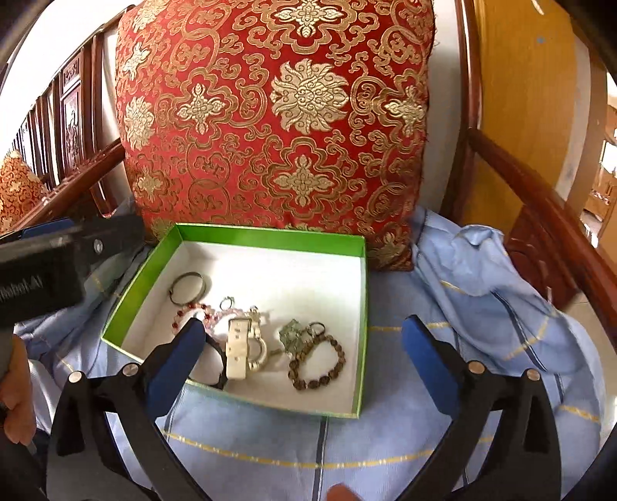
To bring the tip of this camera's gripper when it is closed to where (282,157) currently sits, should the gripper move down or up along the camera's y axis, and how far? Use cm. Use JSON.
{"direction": "up", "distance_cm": 13.4}

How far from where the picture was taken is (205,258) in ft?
1.175

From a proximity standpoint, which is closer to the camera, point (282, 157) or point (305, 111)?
point (305, 111)

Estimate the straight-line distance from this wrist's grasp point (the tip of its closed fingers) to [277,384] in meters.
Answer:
0.148

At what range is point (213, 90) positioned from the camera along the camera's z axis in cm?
19.4

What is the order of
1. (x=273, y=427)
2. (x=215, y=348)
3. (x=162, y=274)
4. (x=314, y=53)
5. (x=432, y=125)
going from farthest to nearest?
1. (x=432, y=125)
2. (x=162, y=274)
3. (x=215, y=348)
4. (x=273, y=427)
5. (x=314, y=53)

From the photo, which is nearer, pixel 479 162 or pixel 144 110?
pixel 144 110

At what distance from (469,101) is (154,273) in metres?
0.565

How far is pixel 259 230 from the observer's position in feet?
0.993

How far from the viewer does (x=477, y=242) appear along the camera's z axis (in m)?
0.316

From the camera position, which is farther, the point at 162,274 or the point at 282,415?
the point at 162,274

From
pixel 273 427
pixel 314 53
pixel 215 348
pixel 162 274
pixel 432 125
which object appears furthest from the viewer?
pixel 432 125

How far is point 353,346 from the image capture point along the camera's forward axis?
25.2 centimetres

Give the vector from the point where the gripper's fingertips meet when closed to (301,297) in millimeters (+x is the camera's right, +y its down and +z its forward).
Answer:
(-6, 25, 177)

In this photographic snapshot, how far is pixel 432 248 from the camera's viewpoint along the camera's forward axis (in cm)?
35.0

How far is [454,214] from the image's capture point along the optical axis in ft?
1.267

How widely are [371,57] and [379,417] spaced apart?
0.357 metres

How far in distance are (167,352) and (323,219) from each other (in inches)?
9.07

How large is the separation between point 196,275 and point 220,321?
9.6 centimetres

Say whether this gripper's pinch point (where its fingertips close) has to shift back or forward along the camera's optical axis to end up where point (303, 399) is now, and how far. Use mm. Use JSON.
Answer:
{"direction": "forward", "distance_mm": 83}

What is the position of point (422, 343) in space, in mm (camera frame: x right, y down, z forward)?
(50, 40, 87)

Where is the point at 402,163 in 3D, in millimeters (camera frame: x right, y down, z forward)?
(109, -97, 236)

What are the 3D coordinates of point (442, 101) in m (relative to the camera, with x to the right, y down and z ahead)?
(0.265, -0.289, 0.333)

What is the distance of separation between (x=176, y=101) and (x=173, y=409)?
1.153ft

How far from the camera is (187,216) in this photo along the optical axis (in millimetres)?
307

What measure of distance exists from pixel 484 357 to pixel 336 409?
189 mm

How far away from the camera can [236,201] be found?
0.907 ft
